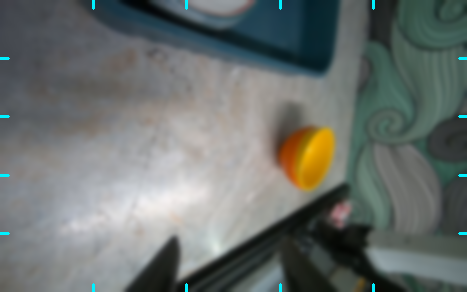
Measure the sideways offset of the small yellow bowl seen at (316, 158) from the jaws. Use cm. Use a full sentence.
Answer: The sideways correction needed to align the end effector with the small yellow bowl seen at (316, 158) is 18.3 cm to the right.
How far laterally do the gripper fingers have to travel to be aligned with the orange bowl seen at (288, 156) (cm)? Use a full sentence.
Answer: The TCP must translate sideways to align with the orange bowl seen at (288, 156), by 10.7 cm to the right.
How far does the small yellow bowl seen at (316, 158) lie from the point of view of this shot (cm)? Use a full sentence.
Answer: The camera is separated from the small yellow bowl seen at (316, 158) by 34.0 cm.
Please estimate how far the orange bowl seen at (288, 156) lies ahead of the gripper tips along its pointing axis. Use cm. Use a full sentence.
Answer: Measured along the approach axis, the fingertips are short of the orange bowl seen at (288, 156) by 19.2 cm.
